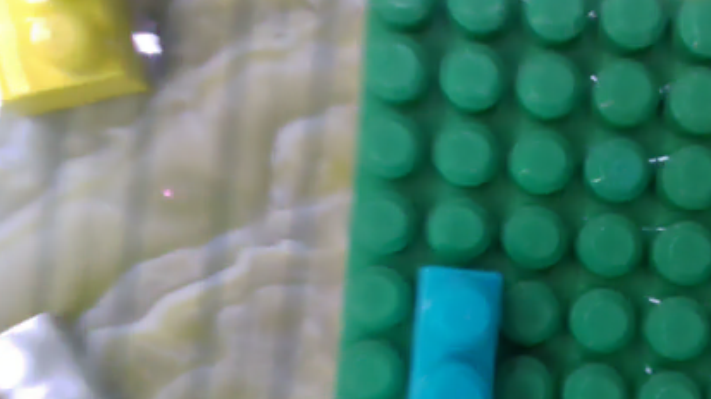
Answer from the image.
Say whether the surface at [506, 12] sits closer to the lens than the surface at [31, 320] does. Format: JSON
=> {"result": true}
Of the surface at [589, 358] and the surface at [240, 265], which one is farther from the camera? Format: JSON
=> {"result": "surface at [240, 265]"}
Let me know the depth of the surface at [644, 377]. Report lengths in meters. Format: JSON
=> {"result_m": 0.318}
